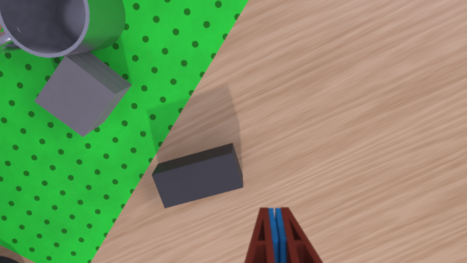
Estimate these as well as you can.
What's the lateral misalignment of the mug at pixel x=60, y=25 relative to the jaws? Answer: Left by 0.20 metres.
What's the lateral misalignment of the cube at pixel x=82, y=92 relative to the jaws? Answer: Left by 0.16 metres.
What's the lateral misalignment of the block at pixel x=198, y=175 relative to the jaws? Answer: Left by 0.06 metres.
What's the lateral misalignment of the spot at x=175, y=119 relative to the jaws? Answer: Left by 0.09 metres.
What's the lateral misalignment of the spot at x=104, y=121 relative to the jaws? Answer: Left by 0.17 metres.
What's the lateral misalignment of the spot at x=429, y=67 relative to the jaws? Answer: Right by 0.18 metres.
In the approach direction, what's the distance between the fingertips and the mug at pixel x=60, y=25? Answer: 0.22 metres.
